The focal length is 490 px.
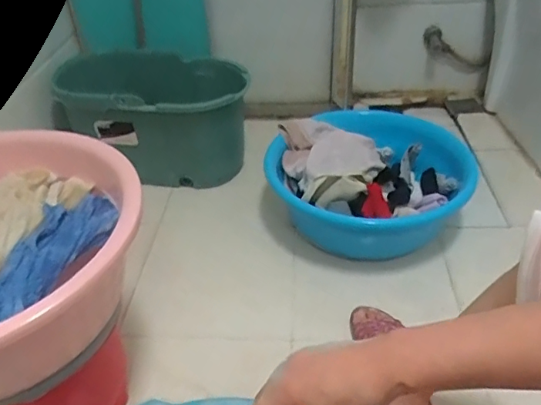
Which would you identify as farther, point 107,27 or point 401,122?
point 107,27

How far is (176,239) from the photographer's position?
1039 mm

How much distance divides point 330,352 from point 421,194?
676 millimetres

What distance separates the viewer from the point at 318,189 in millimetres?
973

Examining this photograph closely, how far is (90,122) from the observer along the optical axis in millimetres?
1085

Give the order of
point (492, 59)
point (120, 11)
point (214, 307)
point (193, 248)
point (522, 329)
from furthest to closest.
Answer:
1. point (492, 59)
2. point (120, 11)
3. point (193, 248)
4. point (214, 307)
5. point (522, 329)

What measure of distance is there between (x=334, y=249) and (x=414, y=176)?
0.874 ft

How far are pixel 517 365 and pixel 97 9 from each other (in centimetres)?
121.6

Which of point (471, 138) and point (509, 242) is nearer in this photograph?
point (509, 242)

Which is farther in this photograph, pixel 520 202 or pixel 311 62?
pixel 311 62

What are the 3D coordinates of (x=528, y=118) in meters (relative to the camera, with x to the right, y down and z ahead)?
(0.691, -0.226, 1.324)

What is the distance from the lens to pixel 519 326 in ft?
1.063

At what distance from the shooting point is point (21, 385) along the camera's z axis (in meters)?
0.515

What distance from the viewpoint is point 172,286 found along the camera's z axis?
943mm

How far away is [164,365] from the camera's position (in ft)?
2.724

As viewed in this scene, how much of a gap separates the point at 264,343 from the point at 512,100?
95.8cm

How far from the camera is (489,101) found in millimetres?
1364

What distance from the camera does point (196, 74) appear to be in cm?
116.9

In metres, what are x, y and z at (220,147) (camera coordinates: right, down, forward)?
(-0.122, -0.133, 1.193)

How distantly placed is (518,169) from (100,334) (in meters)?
0.967

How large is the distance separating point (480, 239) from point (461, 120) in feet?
1.539

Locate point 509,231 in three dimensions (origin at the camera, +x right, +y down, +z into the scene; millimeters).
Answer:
(482, 58, 998)

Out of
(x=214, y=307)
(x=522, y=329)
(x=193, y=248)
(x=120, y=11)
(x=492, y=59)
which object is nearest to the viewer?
(x=522, y=329)
